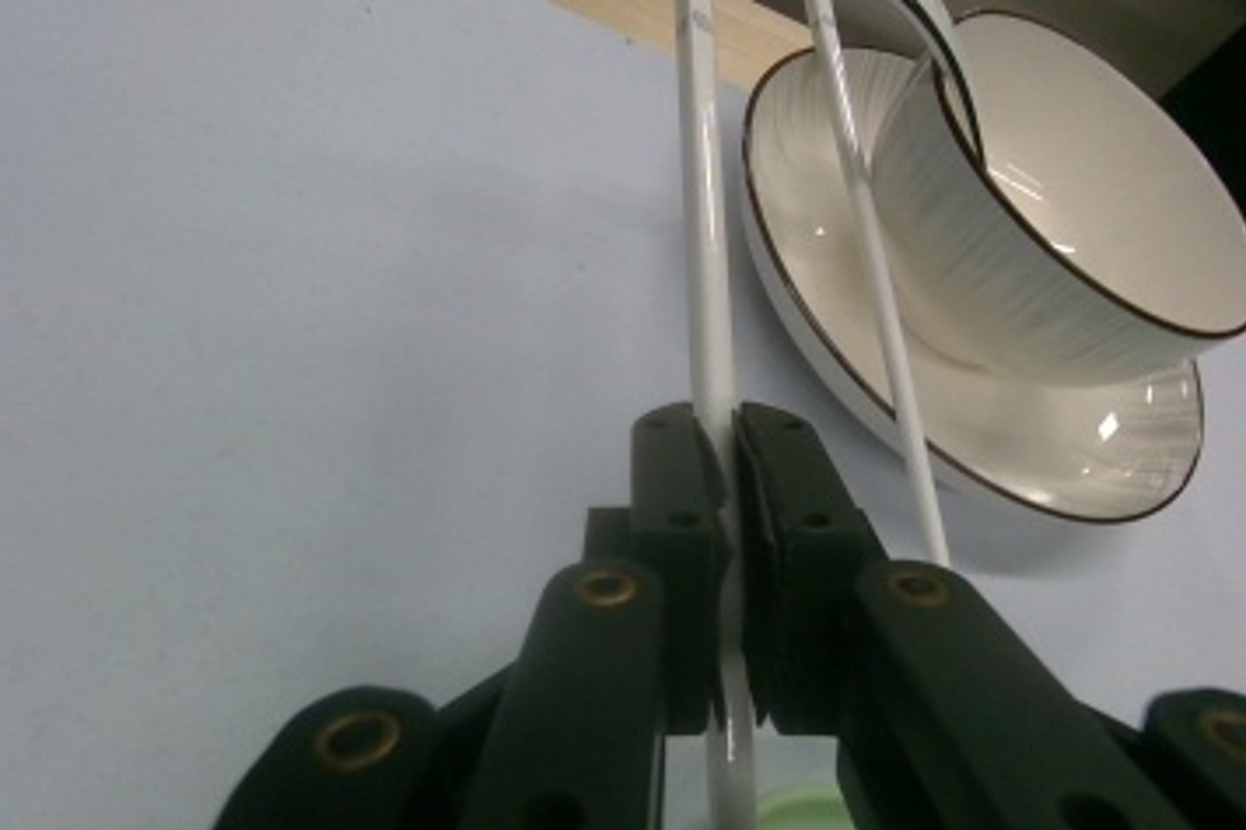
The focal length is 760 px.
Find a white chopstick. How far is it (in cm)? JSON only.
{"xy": [883, 278], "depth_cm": 20.3}
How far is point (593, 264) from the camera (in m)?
0.212
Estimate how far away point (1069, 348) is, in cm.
19.1
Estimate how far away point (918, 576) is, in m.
0.071
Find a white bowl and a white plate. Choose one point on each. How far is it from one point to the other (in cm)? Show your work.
White bowl: at (1111, 239), depth ≈ 24.3 cm
White plate: at (1083, 453), depth ≈ 24.3 cm
Offset in the image plane ≈ 6.9 cm
Depth offset = 24.3 - 24.3 = 0.0 cm
Distance = √(offset in the image plane² + depth offset²) = √(6.9² + 0.0²) = 6.9 cm
